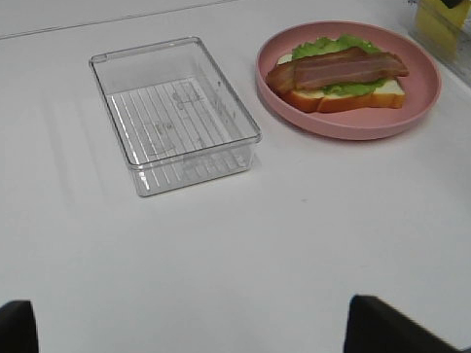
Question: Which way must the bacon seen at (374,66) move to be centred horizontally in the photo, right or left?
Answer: Left.

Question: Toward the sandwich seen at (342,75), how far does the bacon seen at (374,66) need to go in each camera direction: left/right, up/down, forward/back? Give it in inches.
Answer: 1.6 in to the left, 0.5 in down, 0.4 in back.

